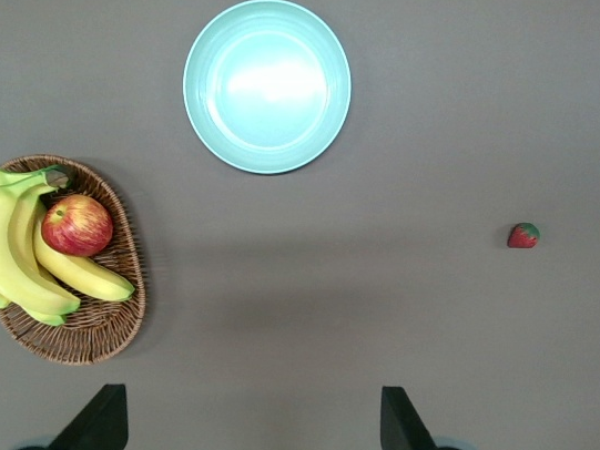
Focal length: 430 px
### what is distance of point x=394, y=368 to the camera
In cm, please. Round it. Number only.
59

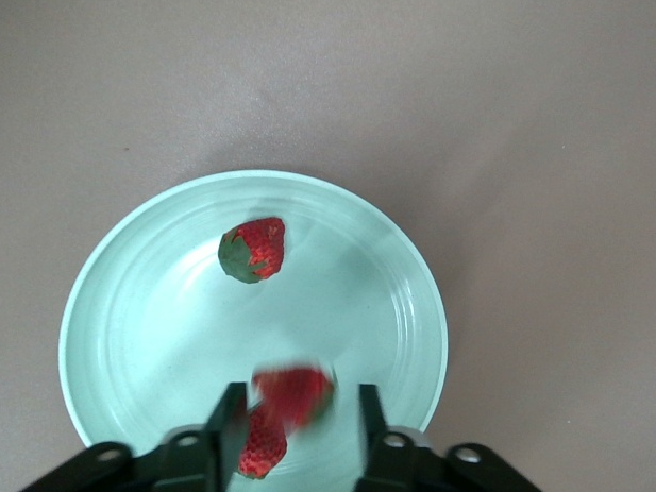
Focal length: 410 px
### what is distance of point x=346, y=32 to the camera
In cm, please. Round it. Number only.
22

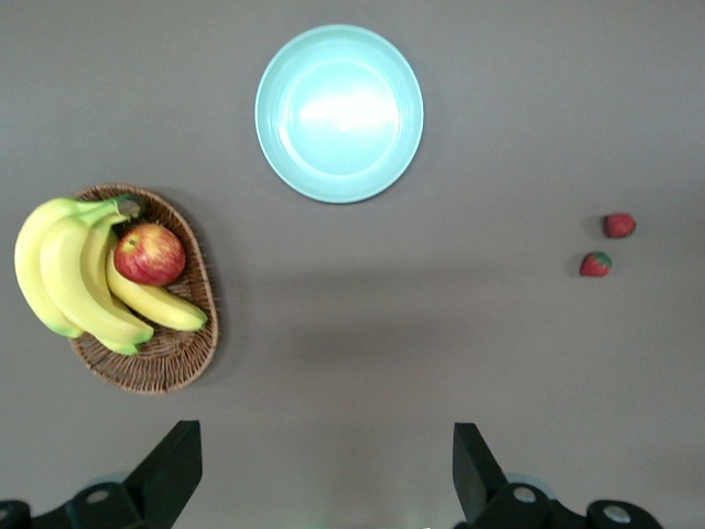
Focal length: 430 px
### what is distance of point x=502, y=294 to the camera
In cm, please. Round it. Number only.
56

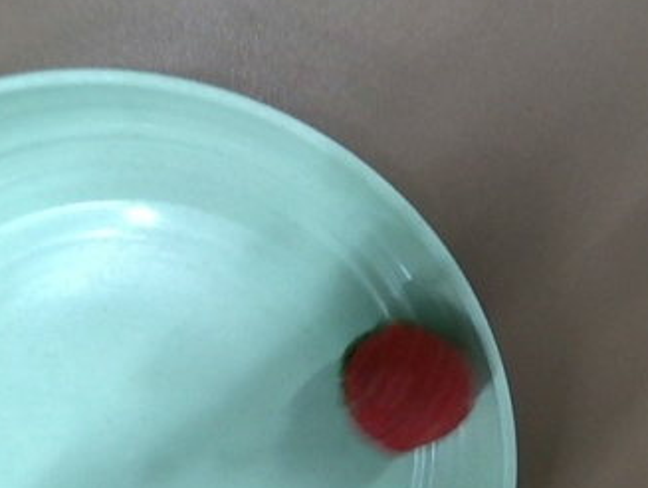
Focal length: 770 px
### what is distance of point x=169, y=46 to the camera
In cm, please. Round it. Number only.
20

